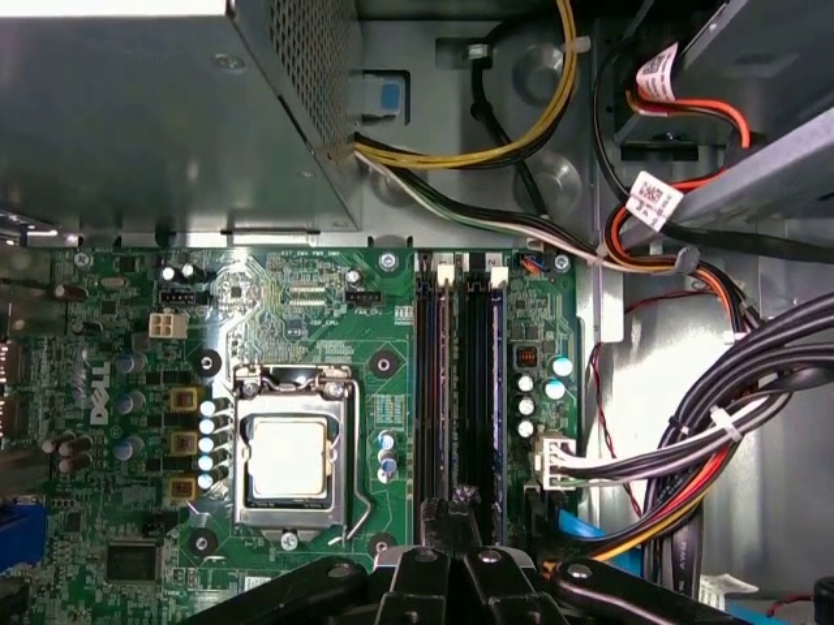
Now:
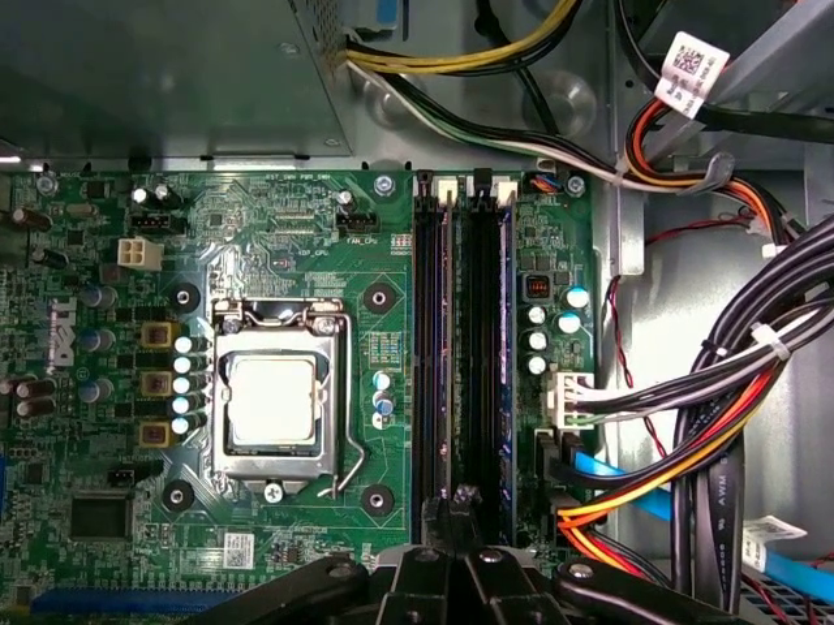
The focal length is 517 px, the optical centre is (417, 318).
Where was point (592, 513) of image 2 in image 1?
hidden
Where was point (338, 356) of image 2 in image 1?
[347, 417]
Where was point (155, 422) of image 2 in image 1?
[183, 477]
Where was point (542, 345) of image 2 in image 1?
[530, 410]
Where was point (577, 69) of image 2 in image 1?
[564, 152]
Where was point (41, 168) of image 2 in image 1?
[76, 241]
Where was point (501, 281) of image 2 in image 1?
[493, 355]
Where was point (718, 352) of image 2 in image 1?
[682, 430]
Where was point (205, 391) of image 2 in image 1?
[226, 447]
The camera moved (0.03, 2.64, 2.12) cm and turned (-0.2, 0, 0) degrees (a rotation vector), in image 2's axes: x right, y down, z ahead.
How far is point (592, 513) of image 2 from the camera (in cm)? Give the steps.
In image 1: hidden, so can't triangulate
Estimated depth ≈ 15.4 cm
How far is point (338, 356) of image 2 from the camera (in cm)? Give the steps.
In image 1: (347, 417)
Lens distortion: small
Without the rotation = (347, 417) rotated by (0.2, 0, 0) degrees = (347, 415)
Shift in y = 415 - 356 = 59 px
Pixels from centre = 415 - 318 = 97 px
Depth = (focal length × move down - pixels from centre × move ahead) / shift = (517 × 2.64 - 97 × 2.12) / 59 = (1364.88 - 205.64) / 59 = 1159.24 / 59 = 19.6 cm
